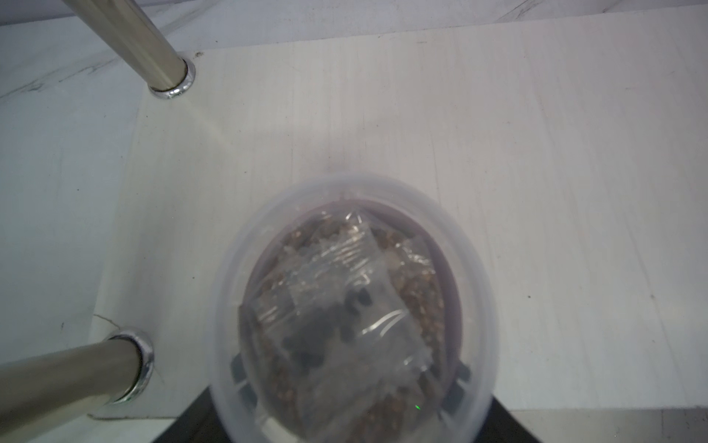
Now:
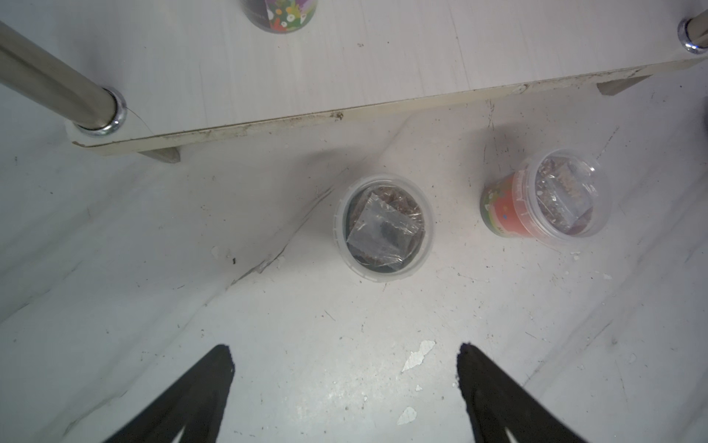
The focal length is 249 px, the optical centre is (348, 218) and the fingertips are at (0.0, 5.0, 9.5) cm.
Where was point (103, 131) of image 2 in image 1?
[125, 397]
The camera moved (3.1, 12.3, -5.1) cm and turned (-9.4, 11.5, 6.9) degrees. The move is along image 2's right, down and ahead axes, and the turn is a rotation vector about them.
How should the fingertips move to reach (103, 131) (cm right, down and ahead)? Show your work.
Match in image 1: (125, 397)
Lens distortion: small
Without the rotation = (125, 397) rotated by (9.4, -11.5, -6.9) degrees = (77, 400)
Shift in y = 400 - 131 = 269 px
Pixels from centre = 400 - 218 = 182 px
Depth = (focal length * move down - pixels from centre * move ahead) / shift = (249 * 12.3 - 182 * (-5.1)) / 269 = (3062.7 - (-928.2)) / 269 = 3990.9 / 269 = 14.8 cm
Right of the camera ≈ -14.6 cm
Down from the camera ≈ -4.9 cm
Offset = (right, down, depth) - fingertips = (-14.6, -4.9, 14.8) - (0.0, 5.0, 9.5) = (-14.6, -9.9, 5.3) cm
Is that point where the fingertips would close? no
